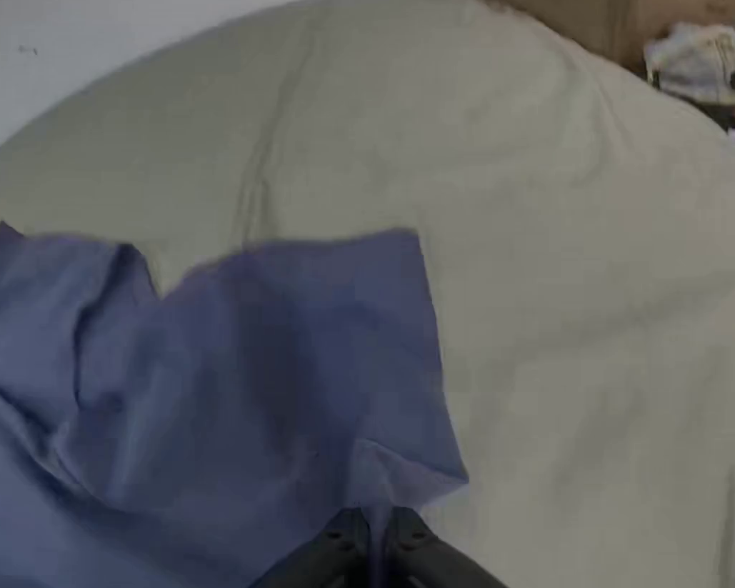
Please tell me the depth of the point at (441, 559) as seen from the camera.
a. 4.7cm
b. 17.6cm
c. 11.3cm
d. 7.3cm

d. 7.3cm

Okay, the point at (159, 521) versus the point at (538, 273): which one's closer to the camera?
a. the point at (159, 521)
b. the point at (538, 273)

a. the point at (159, 521)

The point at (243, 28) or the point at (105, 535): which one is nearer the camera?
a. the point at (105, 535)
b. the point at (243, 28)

a. the point at (105, 535)

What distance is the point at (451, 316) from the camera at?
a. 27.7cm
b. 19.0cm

b. 19.0cm

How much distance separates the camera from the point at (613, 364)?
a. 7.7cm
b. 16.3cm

b. 16.3cm

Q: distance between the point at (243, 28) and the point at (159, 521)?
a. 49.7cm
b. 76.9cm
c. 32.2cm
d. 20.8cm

b. 76.9cm

